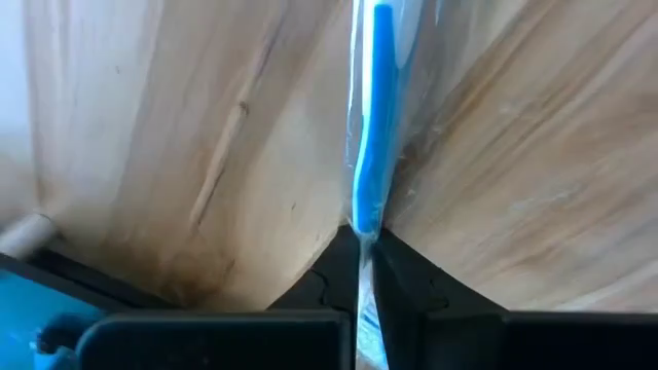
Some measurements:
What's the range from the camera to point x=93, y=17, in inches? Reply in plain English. From the lens, point x=93, y=17 is about 2.6 inches away.
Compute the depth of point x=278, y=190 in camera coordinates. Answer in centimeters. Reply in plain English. Seen from the camera, point x=278, y=190 lies at a depth of 8.4 centimeters.
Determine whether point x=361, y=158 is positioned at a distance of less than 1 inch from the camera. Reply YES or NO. NO
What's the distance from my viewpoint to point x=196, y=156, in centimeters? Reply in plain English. From the viewpoint of this photo, point x=196, y=156 is 8.2 centimeters away.
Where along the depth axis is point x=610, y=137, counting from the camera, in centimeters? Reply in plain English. From where the picture was taken, point x=610, y=137 is about 6.1 centimeters away.
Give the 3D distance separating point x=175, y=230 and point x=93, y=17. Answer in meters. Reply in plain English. The estimated distance from point x=93, y=17 to point x=175, y=230 is 0.059 meters.
